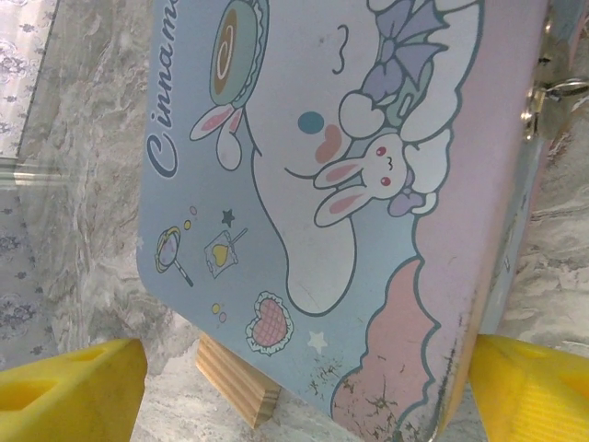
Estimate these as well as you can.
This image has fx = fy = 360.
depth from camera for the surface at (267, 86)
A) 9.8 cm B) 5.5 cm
A
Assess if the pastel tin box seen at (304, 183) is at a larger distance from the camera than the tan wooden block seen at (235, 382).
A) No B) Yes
A
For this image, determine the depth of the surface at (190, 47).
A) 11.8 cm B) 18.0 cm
A
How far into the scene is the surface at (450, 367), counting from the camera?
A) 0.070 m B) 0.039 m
A
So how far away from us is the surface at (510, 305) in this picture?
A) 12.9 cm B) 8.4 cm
A
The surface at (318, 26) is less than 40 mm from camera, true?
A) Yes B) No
B
